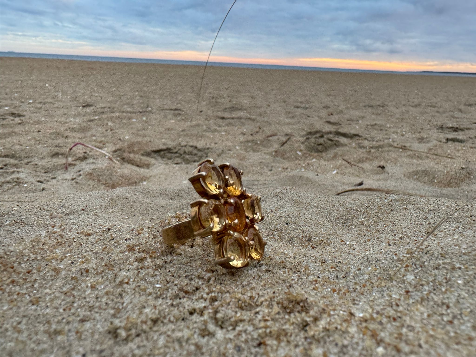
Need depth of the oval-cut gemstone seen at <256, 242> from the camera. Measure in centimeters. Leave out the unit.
11.8
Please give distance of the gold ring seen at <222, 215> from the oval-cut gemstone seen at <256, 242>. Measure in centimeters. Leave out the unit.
1.2
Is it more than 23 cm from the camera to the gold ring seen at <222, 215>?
Nope
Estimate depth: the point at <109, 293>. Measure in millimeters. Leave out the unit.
102
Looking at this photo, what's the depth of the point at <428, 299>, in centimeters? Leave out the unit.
9.4
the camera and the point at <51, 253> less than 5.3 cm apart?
Nope
